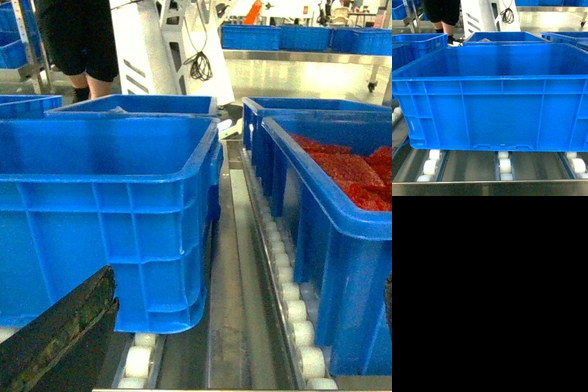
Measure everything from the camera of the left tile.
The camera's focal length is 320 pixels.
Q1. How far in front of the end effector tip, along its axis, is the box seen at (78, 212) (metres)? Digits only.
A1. 0.151

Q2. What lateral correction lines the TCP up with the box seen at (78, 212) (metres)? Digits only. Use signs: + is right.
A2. -0.130

